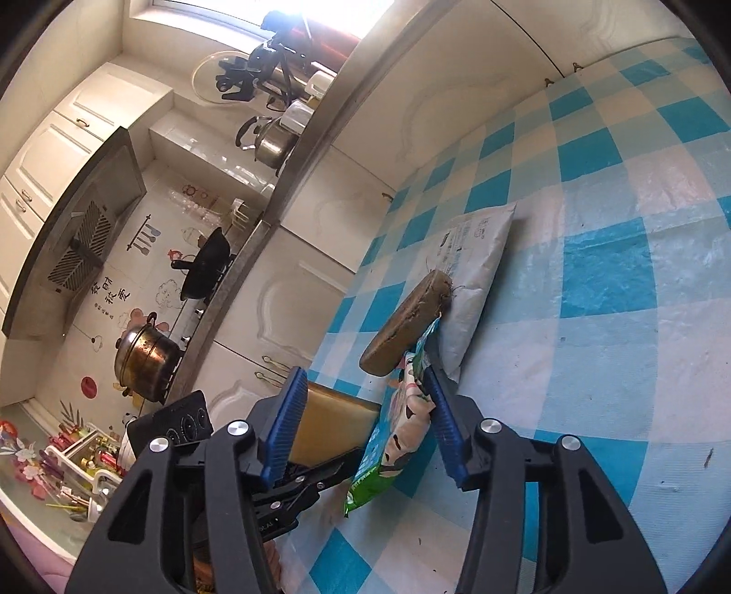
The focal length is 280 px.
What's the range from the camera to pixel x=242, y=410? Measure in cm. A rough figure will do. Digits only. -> 72
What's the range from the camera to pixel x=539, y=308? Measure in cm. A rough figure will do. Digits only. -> 14
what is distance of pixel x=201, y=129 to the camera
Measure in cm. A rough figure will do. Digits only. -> 96
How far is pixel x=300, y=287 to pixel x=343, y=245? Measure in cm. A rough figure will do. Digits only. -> 19
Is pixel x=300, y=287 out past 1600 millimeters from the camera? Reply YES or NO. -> NO
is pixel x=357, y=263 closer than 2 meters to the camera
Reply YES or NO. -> YES
